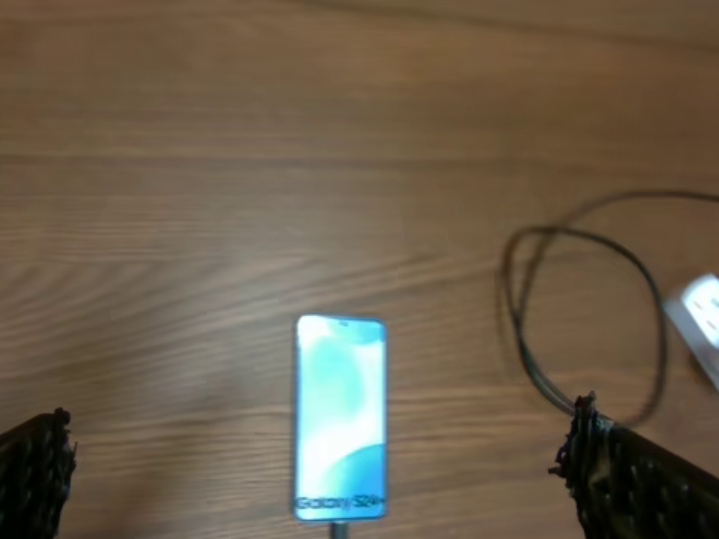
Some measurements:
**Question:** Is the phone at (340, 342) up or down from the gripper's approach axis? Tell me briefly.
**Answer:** The gripper should go down.

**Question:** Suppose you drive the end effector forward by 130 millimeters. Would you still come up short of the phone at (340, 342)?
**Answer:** yes

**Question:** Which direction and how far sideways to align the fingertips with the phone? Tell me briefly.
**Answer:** Estimate: 31 millimeters to the right.

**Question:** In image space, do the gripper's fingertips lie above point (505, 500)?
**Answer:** Yes.

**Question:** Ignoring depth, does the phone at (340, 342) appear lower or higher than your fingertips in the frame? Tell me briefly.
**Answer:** In the frame, the phone at (340, 342) appears higher than the fingertips.

